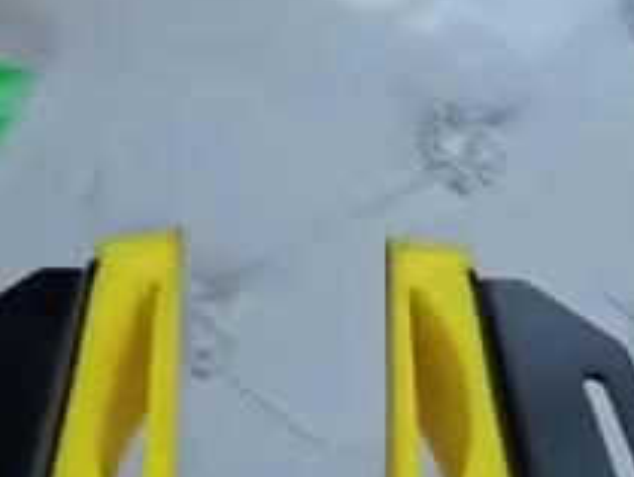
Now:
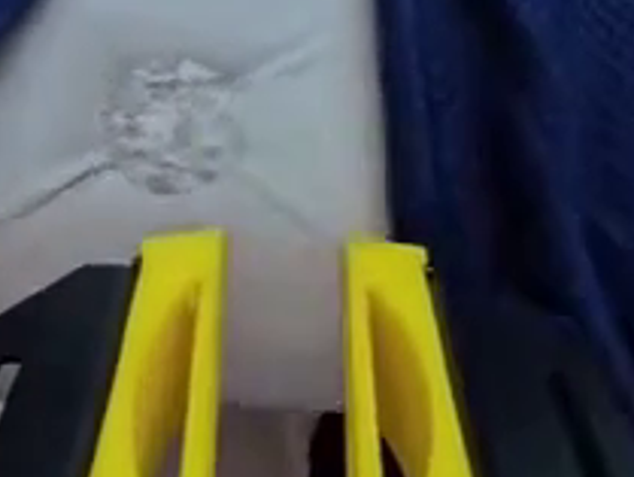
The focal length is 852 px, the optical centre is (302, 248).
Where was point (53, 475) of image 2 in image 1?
on the gripper
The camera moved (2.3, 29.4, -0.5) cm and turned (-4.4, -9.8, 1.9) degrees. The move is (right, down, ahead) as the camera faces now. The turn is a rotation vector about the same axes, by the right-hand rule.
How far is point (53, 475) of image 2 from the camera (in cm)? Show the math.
Same point in image 1: it moves with the camera, so can't triangulate
Depth by eye ≈ 8.2 cm
